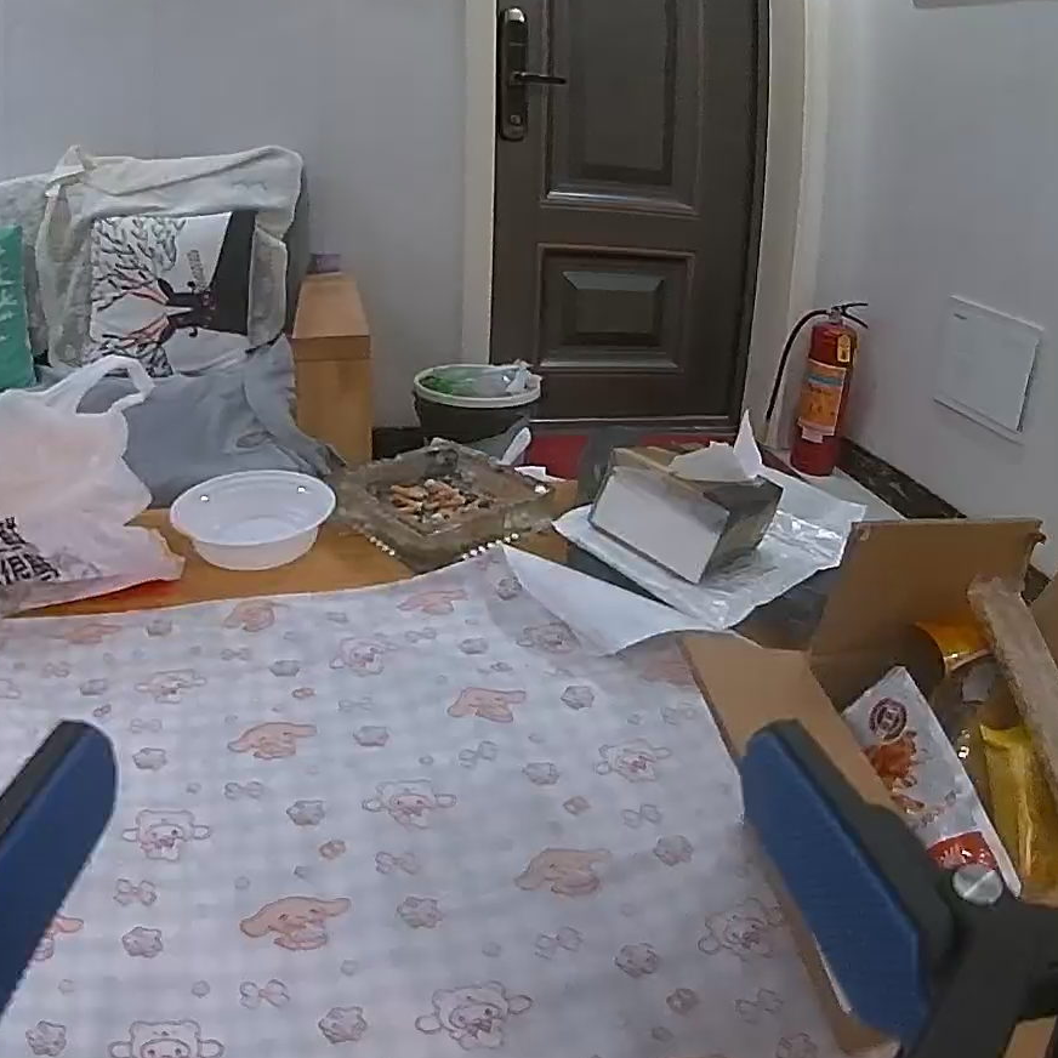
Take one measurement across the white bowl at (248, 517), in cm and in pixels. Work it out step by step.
Real span ~ 13.5 cm
Opposite edges: (172, 525), (329, 516)
Span in pixels = sqrt((329 - 172)**2 + (525 - 516)**2) = 157 px
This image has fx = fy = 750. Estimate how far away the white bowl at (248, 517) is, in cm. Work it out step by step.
Depth = focal length * real span / span in pixels = 750 * 13.5 / 157 = 64.5 cm
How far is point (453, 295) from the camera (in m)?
1.815
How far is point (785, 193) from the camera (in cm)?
187.4
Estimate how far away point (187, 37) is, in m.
1.420
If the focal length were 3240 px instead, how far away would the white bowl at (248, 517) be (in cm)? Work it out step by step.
Depth = focal length * real span / span in pixels = 3240 * 13.5 / 157 = 278.6 cm
